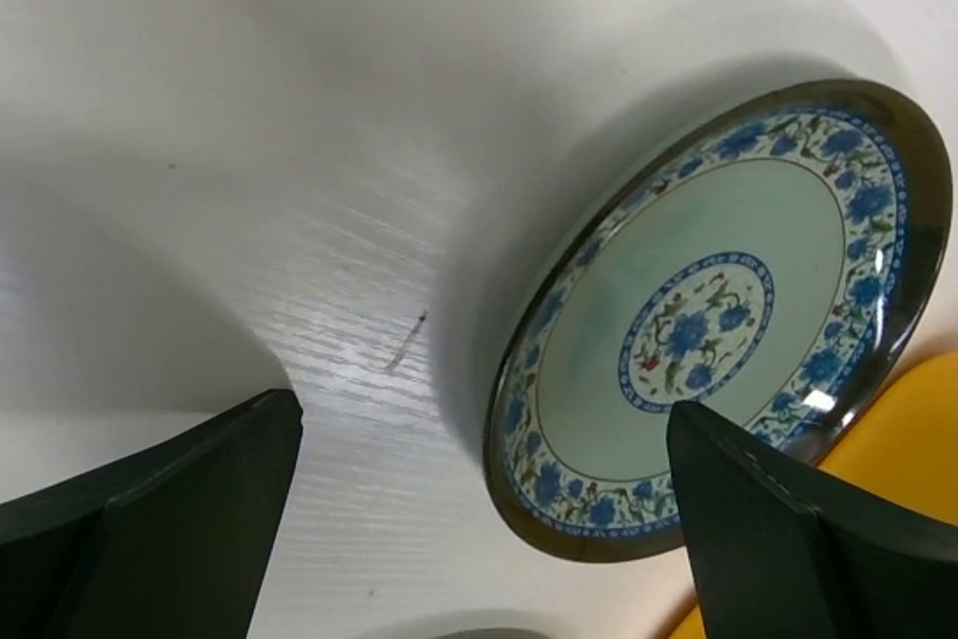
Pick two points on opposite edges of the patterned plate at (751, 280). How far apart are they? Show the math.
Physical span: about 14.7 cm
Edges: (515, 528), (926, 118)
Span in pixels = sqrt((926 - 515)^2 + (528 - 118)^2) = 581 px
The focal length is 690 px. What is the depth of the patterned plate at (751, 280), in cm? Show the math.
Distance = focal length * physical span / span in pixels = 690 * 14.7 / 581 = 17.5 cm
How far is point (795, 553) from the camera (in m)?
0.083
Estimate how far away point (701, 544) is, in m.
0.122
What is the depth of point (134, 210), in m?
0.115
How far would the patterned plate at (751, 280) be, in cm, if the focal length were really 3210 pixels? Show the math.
Distance = focal length * physical span / span in pixels = 3210 * 14.7 / 581 = 81.2 cm
